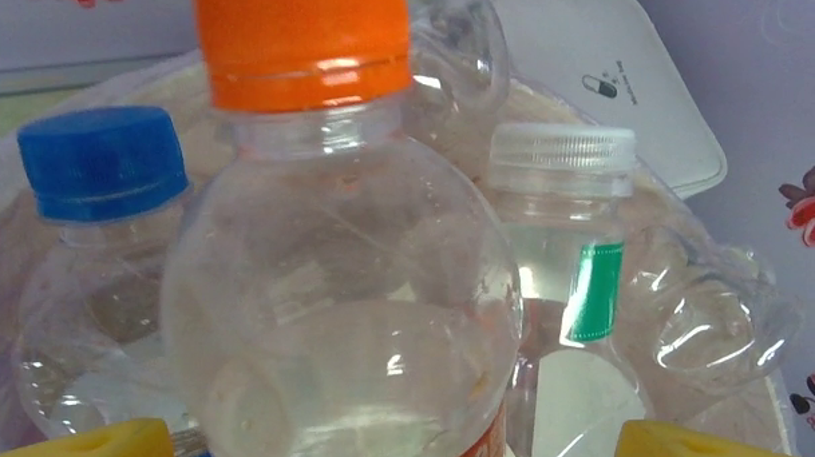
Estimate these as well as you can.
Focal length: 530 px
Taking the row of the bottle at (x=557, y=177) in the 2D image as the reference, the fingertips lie below it.
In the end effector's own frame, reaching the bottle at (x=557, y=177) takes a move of 45 mm right, 19 mm up and 70 mm forward.
